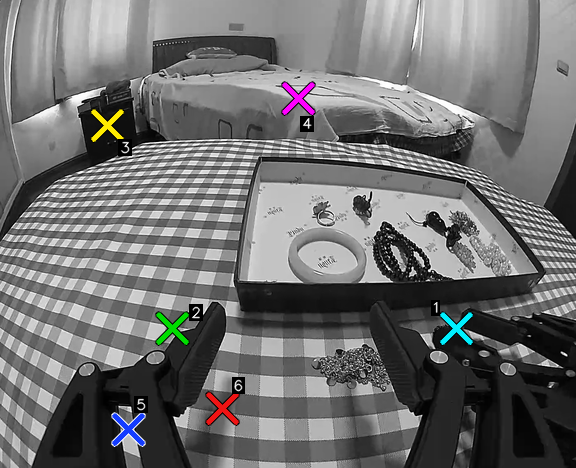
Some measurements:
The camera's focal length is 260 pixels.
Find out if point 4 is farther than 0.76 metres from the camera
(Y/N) N
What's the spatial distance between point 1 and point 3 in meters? 2.193
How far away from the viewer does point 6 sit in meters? 0.123
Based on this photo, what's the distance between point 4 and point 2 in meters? 0.562
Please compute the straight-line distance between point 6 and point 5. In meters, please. 0.067
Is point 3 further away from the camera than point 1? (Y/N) Y
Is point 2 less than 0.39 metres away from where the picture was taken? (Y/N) Y
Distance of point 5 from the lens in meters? 0.099
